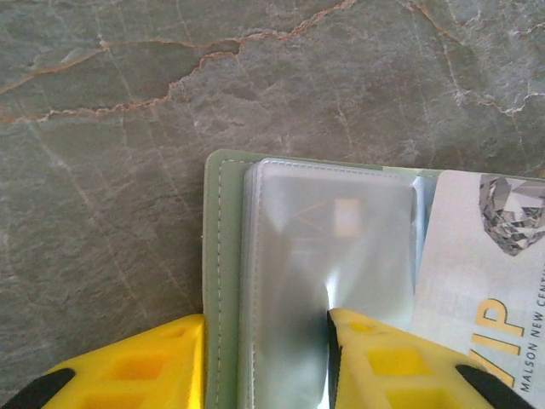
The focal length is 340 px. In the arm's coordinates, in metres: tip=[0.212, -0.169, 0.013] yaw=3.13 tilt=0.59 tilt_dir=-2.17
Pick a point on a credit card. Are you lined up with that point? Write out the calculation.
Credit card: pixel (481, 282)
Where the gripper would land: (272, 329)
Error right in the picture ≈ 0.062 m
Error up in the picture ≈ 0.010 m
Picture right, in the arm's axes = (cos(yaw), sin(yaw)) = (cos(3.13), sin(3.13)) = (-1.000, 0.012)
Picture up, in the arm's axes = (-sin(yaw), cos(yaw)) = (-0.012, -1.000)
Move = error right × picture right + error up × picture up = 0.062 × (-1.000, 0.012) + 0.010 × (-0.012, -1.000) = (-0.062, -0.009) m
Goal = tip + move = (0.212, -0.169) + (-0.062, -0.009) = (0.150, -0.178) m
Distance to move = √((-0.062)² + (-0.009)²) = 0.063 m
Lined up (within 0.02 m)? 0.063 ≥ 0.02, so no
